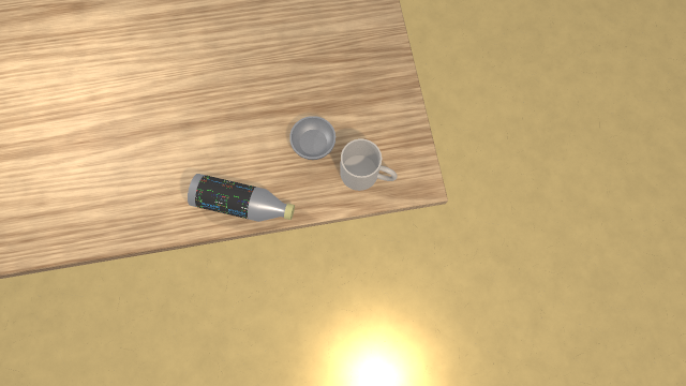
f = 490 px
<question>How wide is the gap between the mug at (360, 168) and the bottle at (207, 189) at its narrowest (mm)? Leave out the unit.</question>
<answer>110</answer>
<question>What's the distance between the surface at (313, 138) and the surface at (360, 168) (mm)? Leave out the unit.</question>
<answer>117</answer>
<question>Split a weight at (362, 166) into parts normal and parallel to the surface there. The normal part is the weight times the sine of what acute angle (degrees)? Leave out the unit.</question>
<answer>90</answer>
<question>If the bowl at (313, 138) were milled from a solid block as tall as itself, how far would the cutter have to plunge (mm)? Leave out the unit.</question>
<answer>26</answer>
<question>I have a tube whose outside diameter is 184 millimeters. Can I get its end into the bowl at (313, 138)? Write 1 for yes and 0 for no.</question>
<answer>0</answer>
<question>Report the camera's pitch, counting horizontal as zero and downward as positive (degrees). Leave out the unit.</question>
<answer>74</answer>
